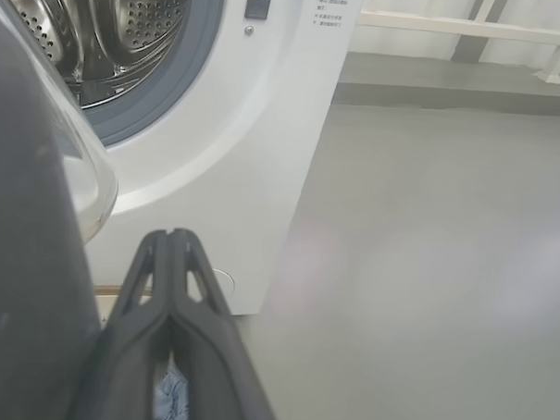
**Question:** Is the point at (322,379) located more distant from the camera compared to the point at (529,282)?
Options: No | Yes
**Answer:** No

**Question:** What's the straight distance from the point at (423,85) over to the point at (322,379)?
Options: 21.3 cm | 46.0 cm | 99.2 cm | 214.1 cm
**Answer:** 99.2 cm

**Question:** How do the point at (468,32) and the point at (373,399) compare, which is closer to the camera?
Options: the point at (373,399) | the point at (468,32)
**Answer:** the point at (373,399)

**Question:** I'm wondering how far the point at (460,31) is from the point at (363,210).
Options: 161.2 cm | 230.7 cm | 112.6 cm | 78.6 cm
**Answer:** 78.6 cm

